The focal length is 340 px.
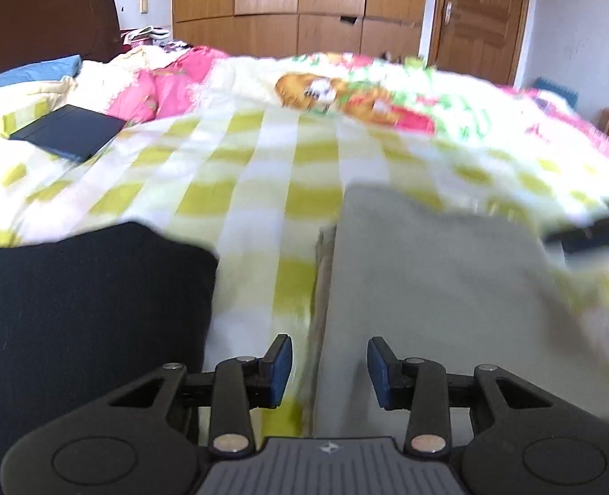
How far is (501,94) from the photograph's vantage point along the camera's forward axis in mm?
879

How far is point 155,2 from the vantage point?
1.449m

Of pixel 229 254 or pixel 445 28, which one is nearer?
pixel 229 254

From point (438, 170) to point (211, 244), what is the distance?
28.7 cm

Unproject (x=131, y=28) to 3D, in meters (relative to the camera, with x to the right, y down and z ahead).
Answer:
(-0.915, -1.131, 1.284)

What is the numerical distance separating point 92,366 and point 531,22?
3.464 m

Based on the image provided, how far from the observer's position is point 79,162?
1.356 ft

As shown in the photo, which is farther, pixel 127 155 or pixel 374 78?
pixel 374 78

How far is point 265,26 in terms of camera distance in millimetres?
1810

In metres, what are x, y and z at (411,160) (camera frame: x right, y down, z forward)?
(0.134, -0.111, 0.399)

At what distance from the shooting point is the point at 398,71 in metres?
0.935

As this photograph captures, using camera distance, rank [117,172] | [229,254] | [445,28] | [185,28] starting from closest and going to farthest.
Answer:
1. [229,254]
2. [117,172]
3. [185,28]
4. [445,28]

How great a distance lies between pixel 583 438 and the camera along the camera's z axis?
4.2 cm

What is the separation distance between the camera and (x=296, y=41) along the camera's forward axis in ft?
6.161

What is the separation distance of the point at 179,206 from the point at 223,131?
8.61 inches

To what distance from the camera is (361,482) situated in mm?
46

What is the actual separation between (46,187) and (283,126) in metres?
0.350
